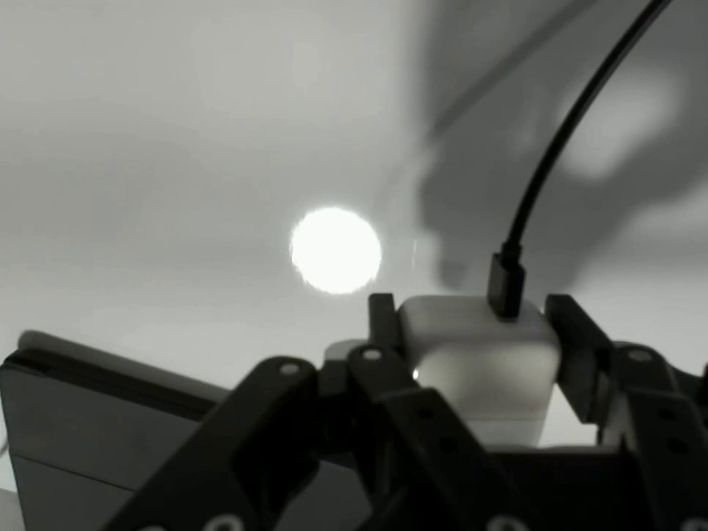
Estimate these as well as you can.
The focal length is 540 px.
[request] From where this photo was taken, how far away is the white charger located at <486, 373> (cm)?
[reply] Approximately 14.1 cm.
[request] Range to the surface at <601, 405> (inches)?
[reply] Approximately 5.1 in.
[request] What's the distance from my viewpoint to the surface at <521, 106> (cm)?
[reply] Depth: 16.8 cm.
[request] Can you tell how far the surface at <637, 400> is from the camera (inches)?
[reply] 3.9 in or so.
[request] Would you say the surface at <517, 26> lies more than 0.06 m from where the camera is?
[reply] Yes
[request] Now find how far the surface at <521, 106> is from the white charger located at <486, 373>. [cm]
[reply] I get 8.5 cm.
